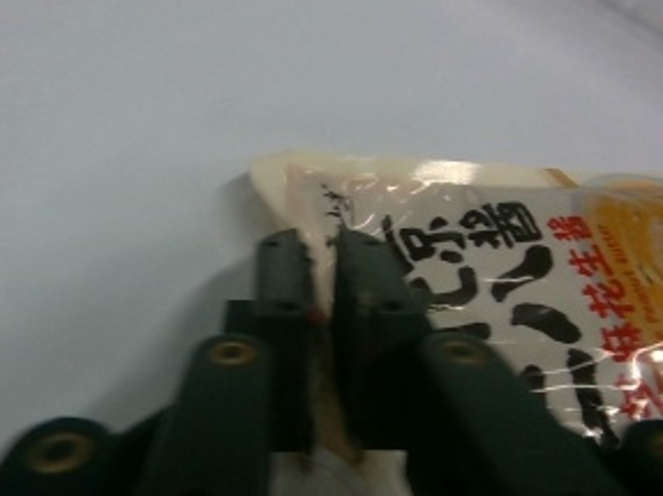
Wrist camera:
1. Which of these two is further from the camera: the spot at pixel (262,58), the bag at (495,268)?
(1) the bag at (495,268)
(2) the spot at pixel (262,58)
2
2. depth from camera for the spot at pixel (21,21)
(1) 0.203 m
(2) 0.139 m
2
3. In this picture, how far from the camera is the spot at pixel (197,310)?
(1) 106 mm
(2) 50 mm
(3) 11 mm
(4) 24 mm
1
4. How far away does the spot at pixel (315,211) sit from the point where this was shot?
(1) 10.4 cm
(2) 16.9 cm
1
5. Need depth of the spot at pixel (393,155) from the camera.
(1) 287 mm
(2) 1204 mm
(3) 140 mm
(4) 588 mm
3
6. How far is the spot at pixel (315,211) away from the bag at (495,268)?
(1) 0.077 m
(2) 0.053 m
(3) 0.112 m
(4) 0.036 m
4
